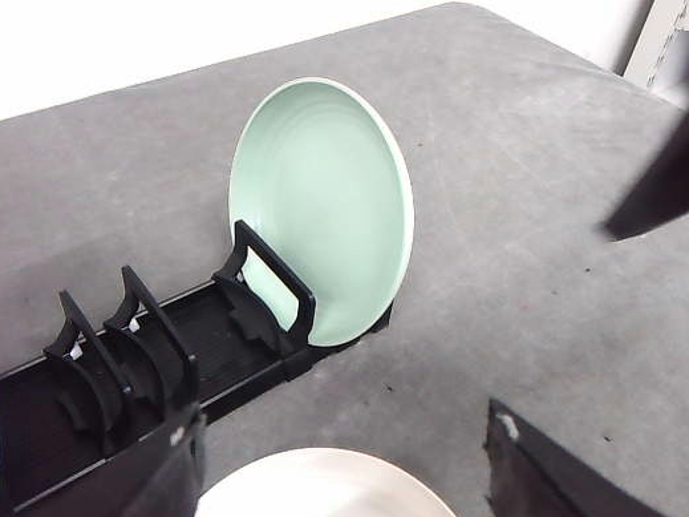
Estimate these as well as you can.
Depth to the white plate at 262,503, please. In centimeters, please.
38.8 centimeters

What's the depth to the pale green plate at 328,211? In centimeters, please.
48.3 centimeters

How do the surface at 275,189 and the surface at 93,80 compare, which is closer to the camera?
The surface at 275,189

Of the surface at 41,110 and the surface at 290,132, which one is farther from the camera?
The surface at 41,110

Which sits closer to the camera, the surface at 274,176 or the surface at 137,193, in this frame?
The surface at 274,176

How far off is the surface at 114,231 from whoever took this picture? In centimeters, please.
57.7 centimeters

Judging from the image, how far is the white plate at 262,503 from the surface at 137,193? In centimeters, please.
36.0 centimeters

